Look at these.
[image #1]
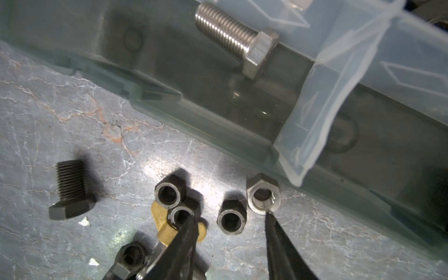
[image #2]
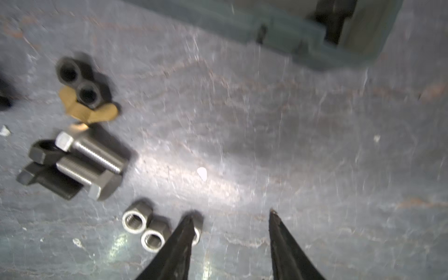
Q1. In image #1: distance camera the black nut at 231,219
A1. 4.9 inches.

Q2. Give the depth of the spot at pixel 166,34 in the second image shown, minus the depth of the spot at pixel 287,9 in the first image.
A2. 2.6 inches.

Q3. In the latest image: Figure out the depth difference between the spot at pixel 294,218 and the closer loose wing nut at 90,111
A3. 1.1 inches.

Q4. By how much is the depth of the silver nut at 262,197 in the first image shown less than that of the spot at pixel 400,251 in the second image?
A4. 1.7 inches.

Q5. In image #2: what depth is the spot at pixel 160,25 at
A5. 5.3 inches.

